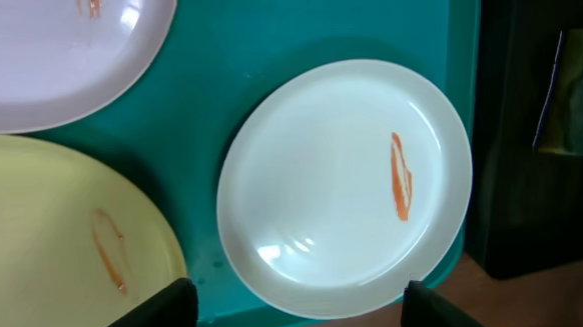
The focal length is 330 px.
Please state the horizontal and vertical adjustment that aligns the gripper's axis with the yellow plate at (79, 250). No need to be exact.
left 138 millimetres, then down 56 millimetres
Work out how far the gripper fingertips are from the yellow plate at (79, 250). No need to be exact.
175 millimetres
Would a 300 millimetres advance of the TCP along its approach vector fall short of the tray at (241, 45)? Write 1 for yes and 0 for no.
0
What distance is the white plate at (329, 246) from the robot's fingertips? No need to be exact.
157 millimetres
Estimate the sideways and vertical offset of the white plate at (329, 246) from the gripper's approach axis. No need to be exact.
right 22 millimetres, then down 83 millimetres
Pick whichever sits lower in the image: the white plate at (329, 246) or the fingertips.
the fingertips
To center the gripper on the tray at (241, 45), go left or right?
left
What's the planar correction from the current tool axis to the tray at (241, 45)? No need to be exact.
left 35 millimetres, then up 60 millimetres
